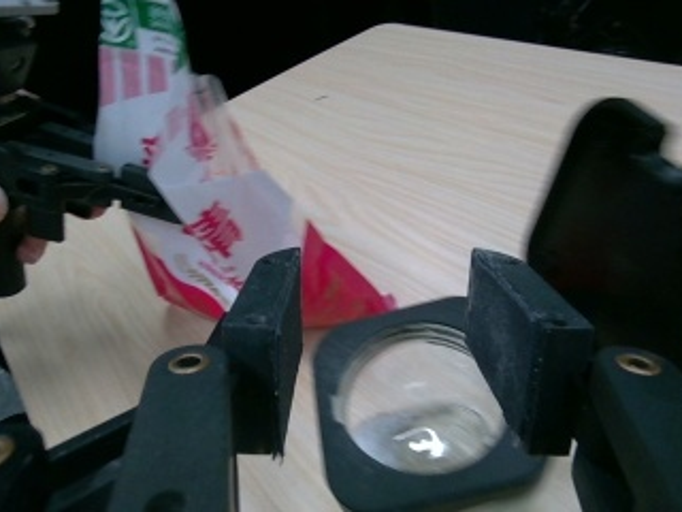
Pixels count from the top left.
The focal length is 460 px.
### So how far away from us is point (563, 225) in this picture?
A. 10 cm
B. 15 cm
B

### Give me the range from the camera to point (429, 67).
A. 54 cm
B. 79 cm
A

### Which is farther out, point (312, 246) or point (627, 120)?
A. point (627, 120)
B. point (312, 246)
B

### What's the z-distance of point (516, 137) from the camera?
A. 27 cm
B. 59 cm
C. 40 cm
C

